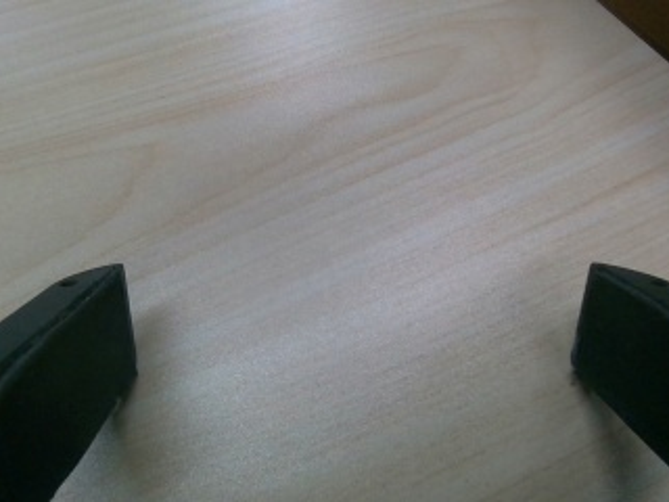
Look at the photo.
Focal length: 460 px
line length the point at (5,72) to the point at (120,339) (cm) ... 11.0
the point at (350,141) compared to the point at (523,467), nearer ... point at (523,467)
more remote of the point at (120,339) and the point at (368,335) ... point at (368,335)
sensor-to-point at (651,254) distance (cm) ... 11.6
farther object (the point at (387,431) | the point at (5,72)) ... point at (5,72)
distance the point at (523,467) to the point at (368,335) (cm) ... 4.1
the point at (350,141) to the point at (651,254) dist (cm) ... 8.1
